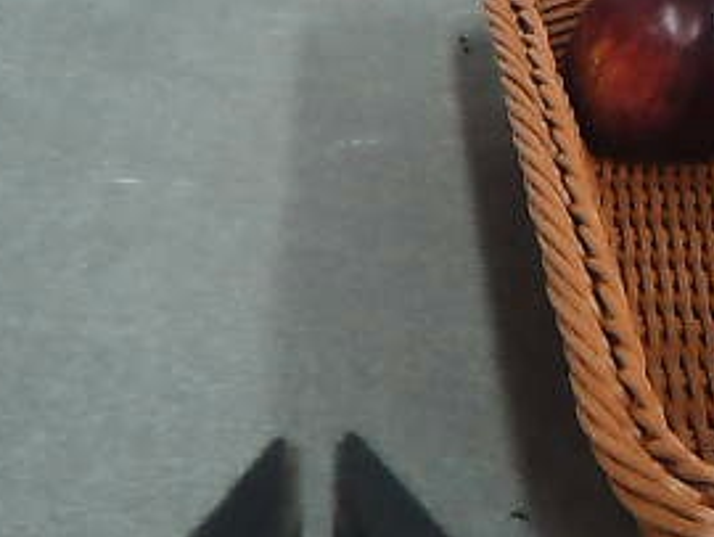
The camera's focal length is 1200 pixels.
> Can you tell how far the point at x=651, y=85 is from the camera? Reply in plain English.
The point at x=651, y=85 lies at roughly 14.3 in from the camera.
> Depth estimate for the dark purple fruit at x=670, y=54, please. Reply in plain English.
Along the camera's viewing axis, the dark purple fruit at x=670, y=54 is 14.2 in out.
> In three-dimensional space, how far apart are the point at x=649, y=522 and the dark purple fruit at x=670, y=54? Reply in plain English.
The direct distance between the point at x=649, y=522 and the dark purple fruit at x=670, y=54 works out to 7.6 in.
